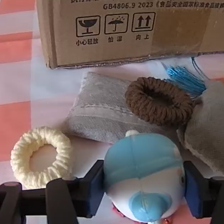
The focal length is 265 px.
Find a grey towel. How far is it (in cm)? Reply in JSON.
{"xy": [98, 110], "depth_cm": 18.8}
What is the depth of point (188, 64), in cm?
26.4
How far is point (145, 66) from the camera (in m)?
0.252
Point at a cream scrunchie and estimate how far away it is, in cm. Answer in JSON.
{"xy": [41, 156], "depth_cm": 16.7}
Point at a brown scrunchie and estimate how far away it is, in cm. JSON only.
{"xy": [160, 100], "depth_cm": 18.9}
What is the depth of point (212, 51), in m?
0.277
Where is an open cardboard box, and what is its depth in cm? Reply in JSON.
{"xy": [148, 18], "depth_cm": 22.2}
